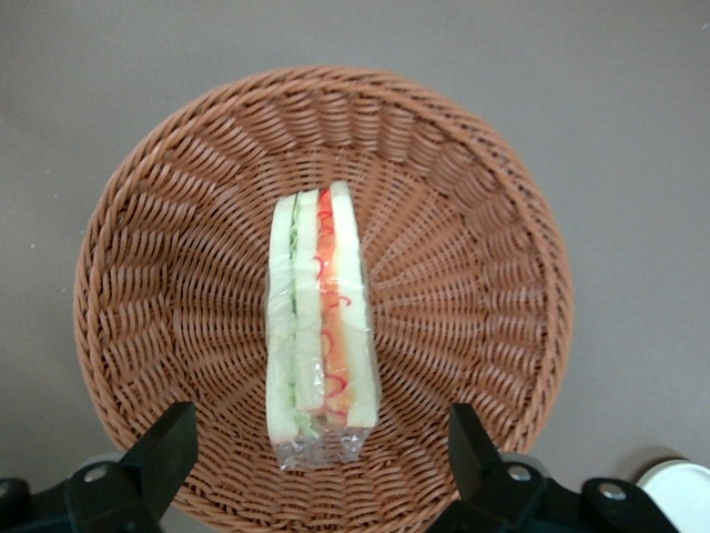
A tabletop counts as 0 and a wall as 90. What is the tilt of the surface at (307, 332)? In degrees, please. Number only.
39
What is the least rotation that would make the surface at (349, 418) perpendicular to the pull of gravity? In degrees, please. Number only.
15
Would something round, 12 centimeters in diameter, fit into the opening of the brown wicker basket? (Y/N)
Y
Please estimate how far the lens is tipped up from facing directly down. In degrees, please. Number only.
6
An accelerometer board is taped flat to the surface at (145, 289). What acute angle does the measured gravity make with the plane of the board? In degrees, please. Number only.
30
